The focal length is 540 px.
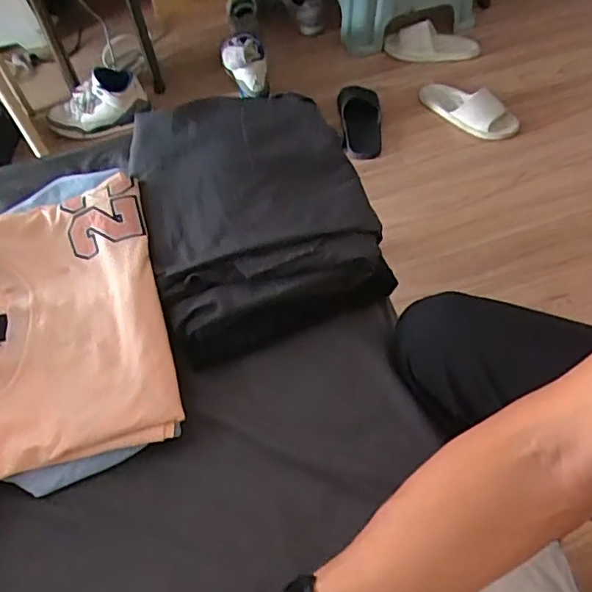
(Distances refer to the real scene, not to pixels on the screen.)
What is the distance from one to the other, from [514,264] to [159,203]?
0.801 m

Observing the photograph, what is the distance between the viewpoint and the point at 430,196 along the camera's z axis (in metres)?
1.262

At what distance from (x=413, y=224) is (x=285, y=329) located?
0.711 m

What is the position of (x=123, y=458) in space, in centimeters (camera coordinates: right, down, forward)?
(-17.2, 16.2, 53.9)

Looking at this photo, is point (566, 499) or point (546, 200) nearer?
point (566, 499)

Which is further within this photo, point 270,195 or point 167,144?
point 167,144

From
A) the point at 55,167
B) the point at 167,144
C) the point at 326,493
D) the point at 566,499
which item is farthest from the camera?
the point at 55,167

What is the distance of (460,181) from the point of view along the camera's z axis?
1.272 metres

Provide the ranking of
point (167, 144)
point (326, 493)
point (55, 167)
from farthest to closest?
point (55, 167) > point (167, 144) > point (326, 493)

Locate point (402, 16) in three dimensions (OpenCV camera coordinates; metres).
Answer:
(0.284, -0.742, 1.434)

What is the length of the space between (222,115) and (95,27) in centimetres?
127.1

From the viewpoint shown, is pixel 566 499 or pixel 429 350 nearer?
pixel 566 499

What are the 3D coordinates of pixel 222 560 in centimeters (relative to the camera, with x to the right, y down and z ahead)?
(-6.7, 24.0, 49.1)

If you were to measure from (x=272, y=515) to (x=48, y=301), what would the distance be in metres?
0.345

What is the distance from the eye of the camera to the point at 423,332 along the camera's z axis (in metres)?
0.561

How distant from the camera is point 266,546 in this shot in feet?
1.625

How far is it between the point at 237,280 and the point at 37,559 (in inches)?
12.66

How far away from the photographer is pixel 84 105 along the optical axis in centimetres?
144.2

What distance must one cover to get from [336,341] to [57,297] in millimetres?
320

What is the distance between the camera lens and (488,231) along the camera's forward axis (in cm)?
120.2

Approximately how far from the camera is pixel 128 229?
62.6 cm

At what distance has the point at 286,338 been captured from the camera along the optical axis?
59.2cm

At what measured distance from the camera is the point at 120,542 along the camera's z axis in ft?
1.607
